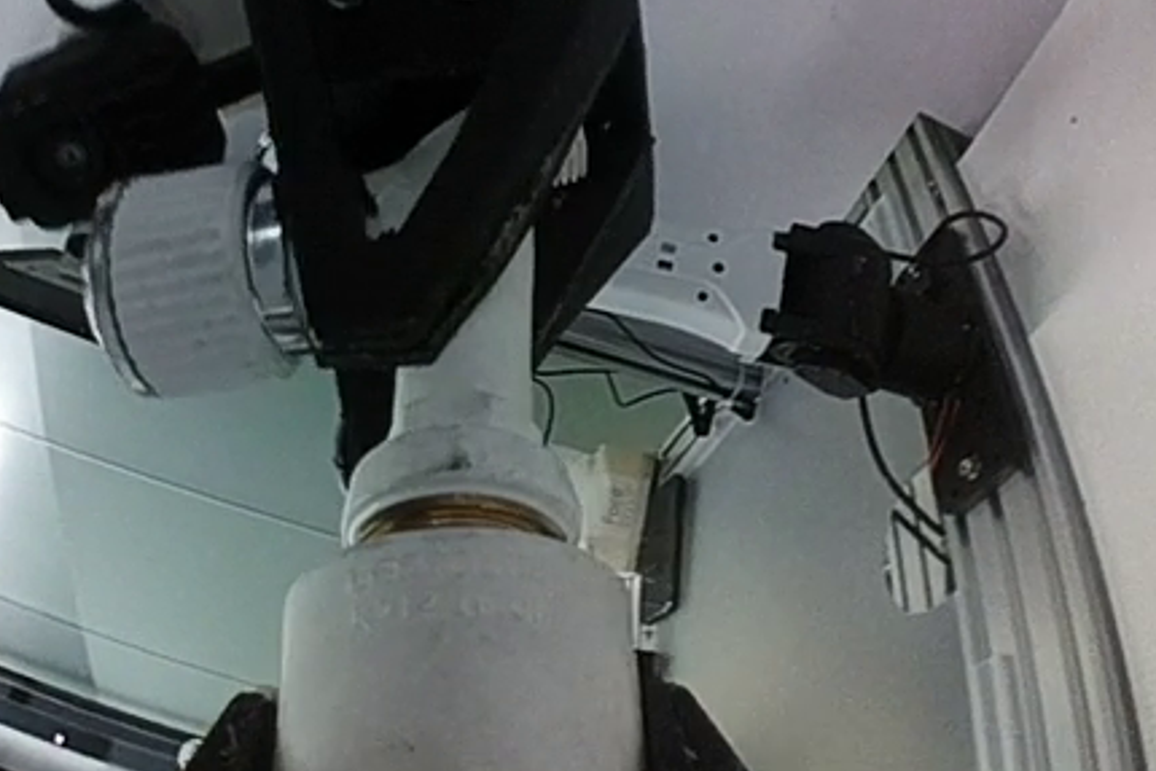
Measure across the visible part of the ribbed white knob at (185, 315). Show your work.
Real size ≈ 3.6 cm
Edge pixels: (160, 175), (199, 394)
Size in the image = √((199 - 160)² + (394 - 175)²) = 222 px
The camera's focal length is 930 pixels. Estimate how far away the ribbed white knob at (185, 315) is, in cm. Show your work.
Distance from the camera = focal length × real size / size in the image = 930 × 3.6 / 222 = 15.1 cm
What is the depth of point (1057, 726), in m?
0.349
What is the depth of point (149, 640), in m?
2.527
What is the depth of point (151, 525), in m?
1.998
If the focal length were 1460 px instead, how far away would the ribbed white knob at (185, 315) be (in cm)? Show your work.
Distance from the camera = focal length × real size / size in the image = 1460 × 3.6 / 222 = 23.7 cm
